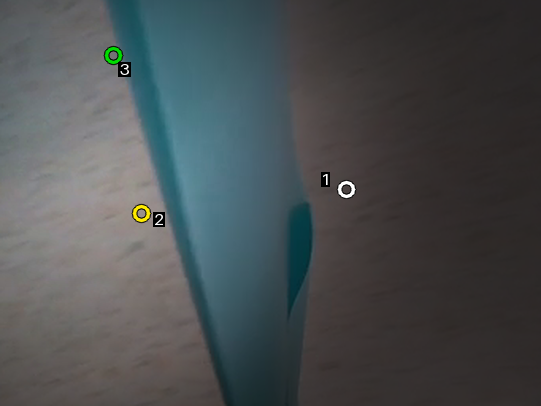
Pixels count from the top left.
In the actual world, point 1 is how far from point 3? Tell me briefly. Around 4.4 inches, point to point.
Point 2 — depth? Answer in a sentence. It's roughly 10.1 inches from the lens.
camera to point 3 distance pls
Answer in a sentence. I'd say 10.3 inches.
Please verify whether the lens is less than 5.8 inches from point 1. No.
